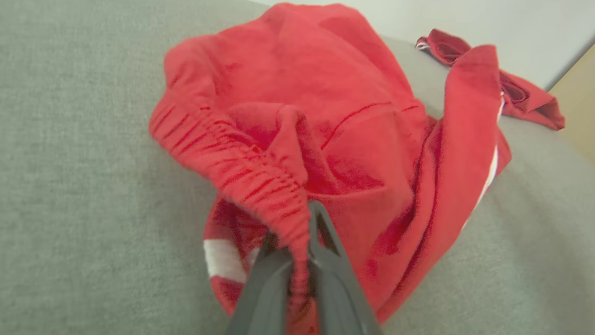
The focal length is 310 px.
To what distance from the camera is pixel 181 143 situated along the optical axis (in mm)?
105

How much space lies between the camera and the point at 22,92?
0.466 feet

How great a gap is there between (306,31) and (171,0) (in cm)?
15.0

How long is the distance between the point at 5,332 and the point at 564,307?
31.0 cm

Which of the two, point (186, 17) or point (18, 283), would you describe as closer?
point (18, 283)

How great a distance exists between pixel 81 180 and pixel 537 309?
27.3 centimetres

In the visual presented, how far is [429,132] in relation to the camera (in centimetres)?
22.3

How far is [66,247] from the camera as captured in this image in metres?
0.106

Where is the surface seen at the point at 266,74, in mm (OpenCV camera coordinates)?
(-19, -56, 191)

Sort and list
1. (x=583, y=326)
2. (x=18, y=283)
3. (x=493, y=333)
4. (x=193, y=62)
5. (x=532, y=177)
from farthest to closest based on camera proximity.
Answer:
1. (x=532, y=177)
2. (x=583, y=326)
3. (x=493, y=333)
4. (x=193, y=62)
5. (x=18, y=283)

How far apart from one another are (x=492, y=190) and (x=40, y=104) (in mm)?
312

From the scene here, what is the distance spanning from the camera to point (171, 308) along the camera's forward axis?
10.6 centimetres

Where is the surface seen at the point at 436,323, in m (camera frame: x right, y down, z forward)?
(0.072, 0.081, 0.150)

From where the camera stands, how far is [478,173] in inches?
7.67

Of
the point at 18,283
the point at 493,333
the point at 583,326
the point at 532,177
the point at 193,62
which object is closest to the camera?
the point at 18,283

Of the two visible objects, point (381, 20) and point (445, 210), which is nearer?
point (445, 210)

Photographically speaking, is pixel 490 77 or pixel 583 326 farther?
pixel 490 77

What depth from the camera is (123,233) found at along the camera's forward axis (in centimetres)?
11.7

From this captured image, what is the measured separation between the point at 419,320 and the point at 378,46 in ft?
0.649

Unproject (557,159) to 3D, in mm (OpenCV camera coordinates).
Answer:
(321, -10, 376)

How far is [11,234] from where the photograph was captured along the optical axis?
0.101 metres

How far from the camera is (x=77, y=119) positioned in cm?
14.3

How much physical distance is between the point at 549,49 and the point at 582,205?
0.919 meters
